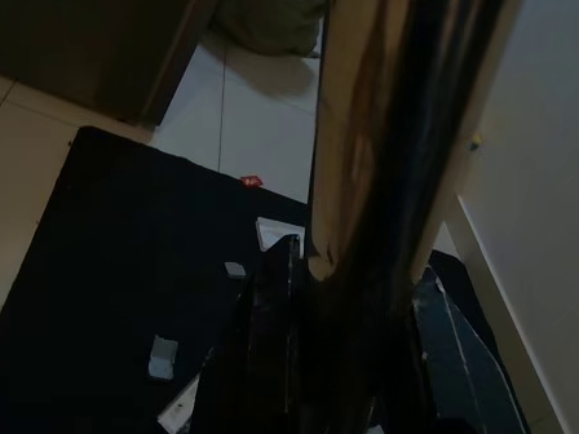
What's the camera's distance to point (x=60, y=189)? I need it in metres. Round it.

0.98 meters

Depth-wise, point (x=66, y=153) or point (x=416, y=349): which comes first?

point (x=416, y=349)

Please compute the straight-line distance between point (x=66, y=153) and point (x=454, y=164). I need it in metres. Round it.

1.10 meters

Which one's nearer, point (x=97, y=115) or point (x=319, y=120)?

point (x=319, y=120)

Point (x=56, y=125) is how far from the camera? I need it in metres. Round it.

1.08 meters

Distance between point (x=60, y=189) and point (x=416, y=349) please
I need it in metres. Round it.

1.02 meters

